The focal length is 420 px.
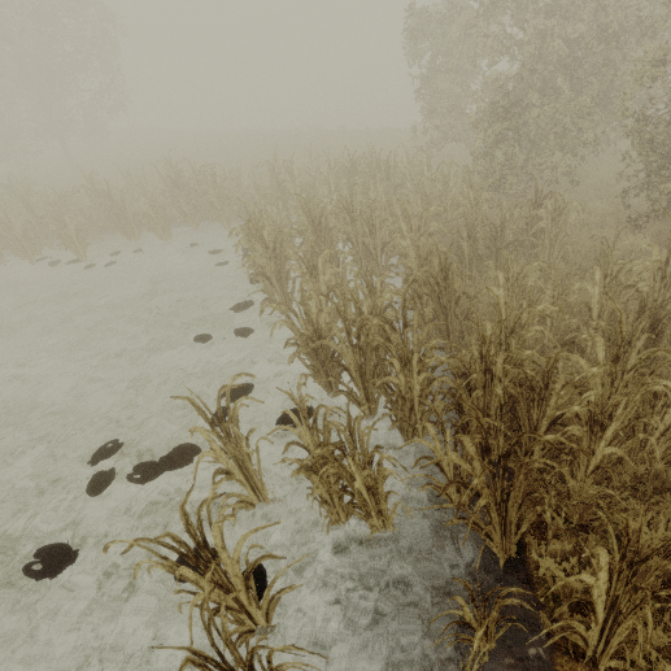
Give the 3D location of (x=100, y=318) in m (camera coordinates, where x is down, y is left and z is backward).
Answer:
(-0.36, 5.39, -10.10)

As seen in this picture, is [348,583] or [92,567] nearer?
[348,583]

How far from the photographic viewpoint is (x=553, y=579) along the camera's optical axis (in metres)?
3.46

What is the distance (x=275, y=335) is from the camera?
27.1 ft

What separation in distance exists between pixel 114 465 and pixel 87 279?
7924 millimetres

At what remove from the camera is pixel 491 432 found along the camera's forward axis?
413 cm

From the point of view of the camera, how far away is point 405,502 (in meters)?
4.51

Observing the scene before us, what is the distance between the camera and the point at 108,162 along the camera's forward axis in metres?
29.3

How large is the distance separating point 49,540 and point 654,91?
16598mm

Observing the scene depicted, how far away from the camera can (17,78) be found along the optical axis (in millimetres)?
23124

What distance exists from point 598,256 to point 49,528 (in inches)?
383

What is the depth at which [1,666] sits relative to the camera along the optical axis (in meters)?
4.08

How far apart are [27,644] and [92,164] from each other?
30.0 metres

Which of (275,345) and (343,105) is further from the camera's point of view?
(343,105)

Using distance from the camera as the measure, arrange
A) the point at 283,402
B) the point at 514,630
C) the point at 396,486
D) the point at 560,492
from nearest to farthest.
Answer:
the point at 514,630, the point at 560,492, the point at 396,486, the point at 283,402

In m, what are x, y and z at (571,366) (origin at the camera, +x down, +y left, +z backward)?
(0.44, -3.30, -5.53)

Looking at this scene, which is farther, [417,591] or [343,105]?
[343,105]

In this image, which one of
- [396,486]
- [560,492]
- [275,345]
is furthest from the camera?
[275,345]

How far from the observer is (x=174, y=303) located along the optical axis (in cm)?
1019

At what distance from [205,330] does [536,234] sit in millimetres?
7020

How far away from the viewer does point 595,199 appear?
944 cm

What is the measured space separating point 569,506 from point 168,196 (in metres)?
14.9

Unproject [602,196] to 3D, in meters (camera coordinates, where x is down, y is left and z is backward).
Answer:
(-3.61, -7.01, -10.54)
